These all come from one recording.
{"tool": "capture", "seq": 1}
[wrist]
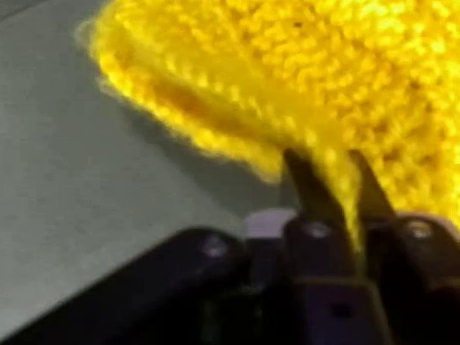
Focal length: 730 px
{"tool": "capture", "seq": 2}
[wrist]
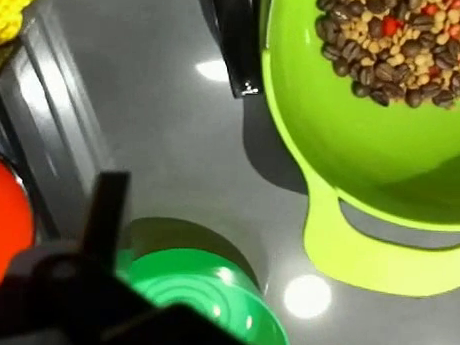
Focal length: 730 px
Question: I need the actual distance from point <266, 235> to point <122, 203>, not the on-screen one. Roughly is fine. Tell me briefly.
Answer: Straight-line distance, point <266, 235> to point <122, 203>: 29 cm.

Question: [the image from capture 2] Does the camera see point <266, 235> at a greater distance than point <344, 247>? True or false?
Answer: True

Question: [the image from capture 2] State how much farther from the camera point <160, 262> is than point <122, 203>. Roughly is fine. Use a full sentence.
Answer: The depth gap between point <122, 203> and the farther point <160, 262> is 26 cm.

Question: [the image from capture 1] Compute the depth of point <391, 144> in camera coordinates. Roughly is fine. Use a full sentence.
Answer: Point <391, 144> lies at roughly 20 cm from the camera.

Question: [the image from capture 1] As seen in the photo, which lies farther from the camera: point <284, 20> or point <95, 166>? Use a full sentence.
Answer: Seen from the camera, of point <284, 20> and point <95, 166> the further one is point <95, 166>.

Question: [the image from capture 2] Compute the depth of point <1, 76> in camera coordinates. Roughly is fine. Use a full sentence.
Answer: The z-distance from the camera to point <1, 76> is 32 cm.

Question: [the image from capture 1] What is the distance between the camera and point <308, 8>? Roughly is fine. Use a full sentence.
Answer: Point <308, 8> is at a depth of 22 cm.

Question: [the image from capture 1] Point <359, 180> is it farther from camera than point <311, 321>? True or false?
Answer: True

